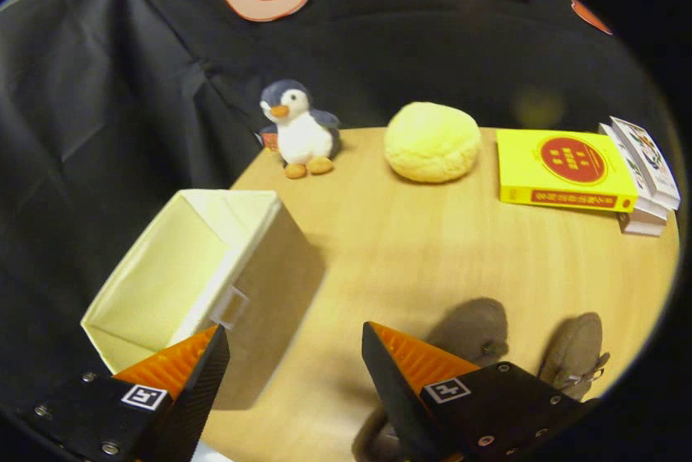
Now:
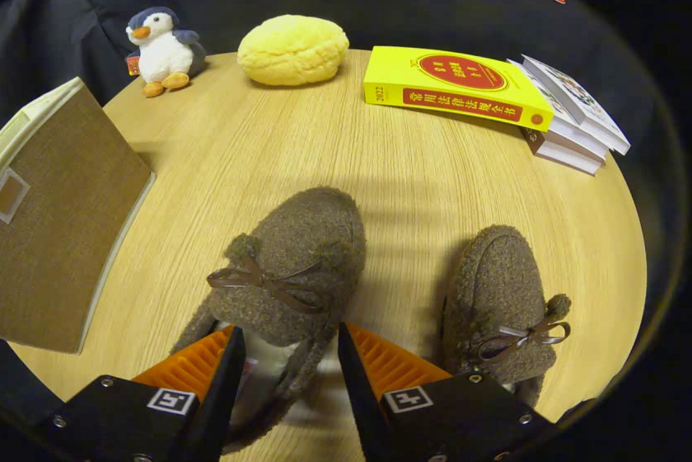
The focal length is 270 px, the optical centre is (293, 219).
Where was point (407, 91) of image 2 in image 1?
[534, 192]
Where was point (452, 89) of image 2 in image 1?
[569, 187]
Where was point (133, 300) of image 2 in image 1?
[314, 377]
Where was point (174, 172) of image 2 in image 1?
[346, 268]
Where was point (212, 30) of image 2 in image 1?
[333, 102]
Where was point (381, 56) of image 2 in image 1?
[507, 146]
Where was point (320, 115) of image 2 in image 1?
[466, 214]
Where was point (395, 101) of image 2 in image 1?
[523, 199]
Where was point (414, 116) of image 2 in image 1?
[538, 213]
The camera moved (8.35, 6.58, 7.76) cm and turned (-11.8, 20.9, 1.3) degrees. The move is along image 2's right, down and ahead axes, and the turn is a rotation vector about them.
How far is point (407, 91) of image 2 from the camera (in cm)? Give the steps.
In image 1: (534, 192)
Lens distortion: too large to triangulate
Depth ≈ 28.9 cm
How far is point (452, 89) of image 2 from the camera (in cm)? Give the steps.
In image 1: (569, 187)
Lens distortion: too large to triangulate
Depth ≈ 25.7 cm
